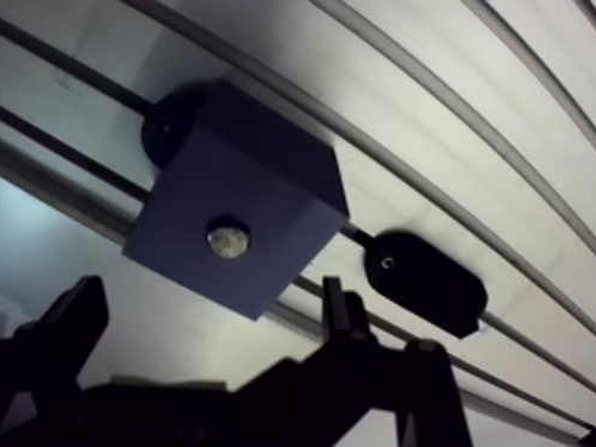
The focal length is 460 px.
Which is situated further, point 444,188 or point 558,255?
point 558,255

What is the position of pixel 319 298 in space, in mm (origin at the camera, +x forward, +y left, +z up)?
(311, -15, -52)

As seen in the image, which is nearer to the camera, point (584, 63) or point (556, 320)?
point (584, 63)

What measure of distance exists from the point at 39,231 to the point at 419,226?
0.793ft

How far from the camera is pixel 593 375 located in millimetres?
386

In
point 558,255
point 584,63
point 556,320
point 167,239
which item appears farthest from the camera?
point 556,320

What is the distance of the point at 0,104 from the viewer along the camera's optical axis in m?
0.22

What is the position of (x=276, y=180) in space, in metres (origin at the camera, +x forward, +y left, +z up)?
(0.181, 0.009, 0.017)

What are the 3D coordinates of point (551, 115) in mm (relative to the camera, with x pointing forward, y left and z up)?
(238, -152, 65)

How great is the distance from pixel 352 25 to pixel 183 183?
120 mm

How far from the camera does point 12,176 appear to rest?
0.24m

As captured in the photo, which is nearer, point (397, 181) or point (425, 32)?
point (425, 32)

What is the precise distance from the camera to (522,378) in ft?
1.24

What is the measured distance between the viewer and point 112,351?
1.060 feet

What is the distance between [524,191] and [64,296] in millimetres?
262

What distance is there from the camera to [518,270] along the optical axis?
30.3 cm

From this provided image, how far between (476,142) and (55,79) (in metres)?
0.24

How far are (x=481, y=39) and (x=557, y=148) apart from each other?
0.290 feet

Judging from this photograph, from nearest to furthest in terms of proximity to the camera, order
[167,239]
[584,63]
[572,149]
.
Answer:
[167,239] → [584,63] → [572,149]

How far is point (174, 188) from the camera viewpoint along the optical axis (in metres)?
0.18

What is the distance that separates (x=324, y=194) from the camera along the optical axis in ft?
0.64

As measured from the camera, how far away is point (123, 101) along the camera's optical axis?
0.761 ft

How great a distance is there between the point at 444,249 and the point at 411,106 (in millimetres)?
102
